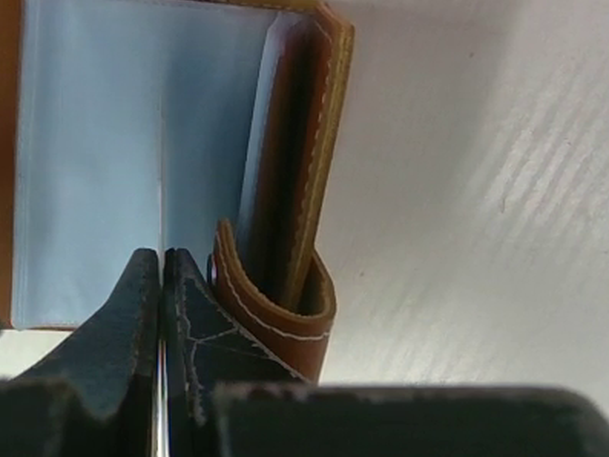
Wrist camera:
(1) Looking at this photo, what's the depth of the point at 483,5 (centimeters)? A rough figure will do.
Solution: 16
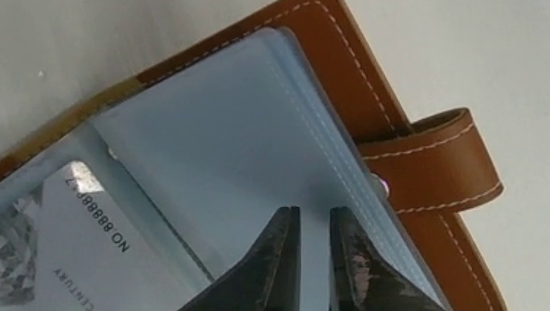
(2) Looking at this photo, what's the depth of the point at 446,2 (centimeters)? A rough figure will do.
Solution: 23
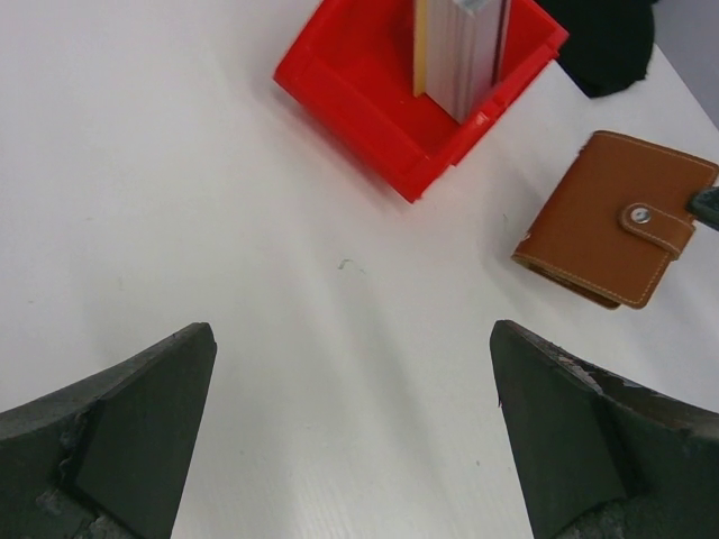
(3) Looking at this photo, what's the depth of the point at 674,94 (centimeters)? A rough figure will do.
Solution: 54
